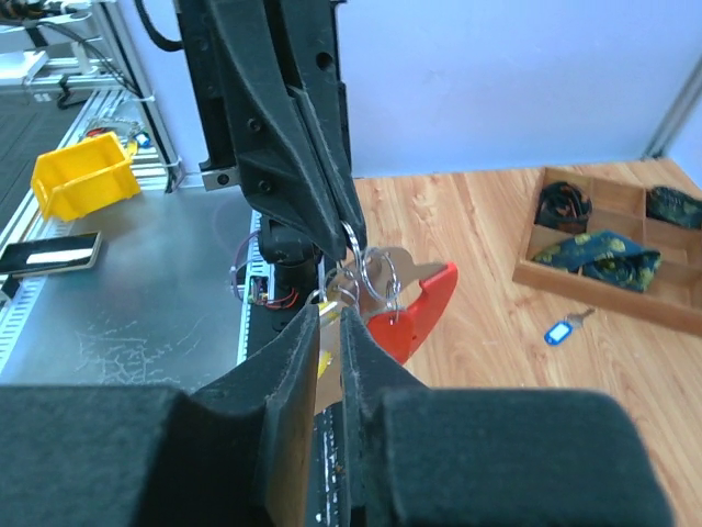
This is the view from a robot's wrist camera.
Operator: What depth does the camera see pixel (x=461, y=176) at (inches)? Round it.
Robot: 34 in
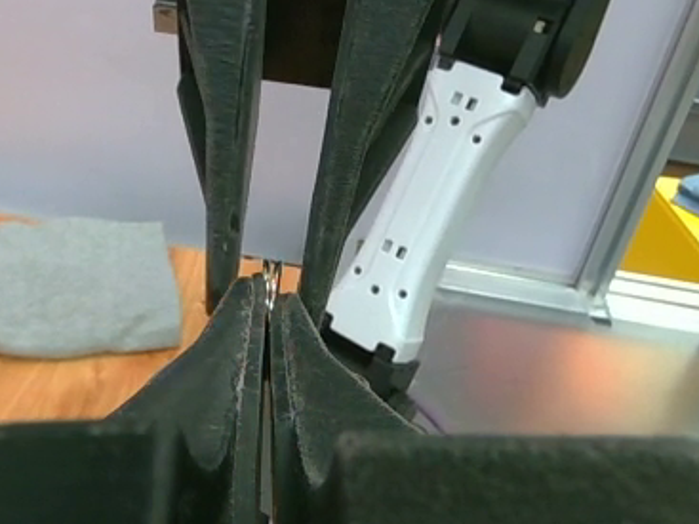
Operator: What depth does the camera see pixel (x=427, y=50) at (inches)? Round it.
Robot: 6 in
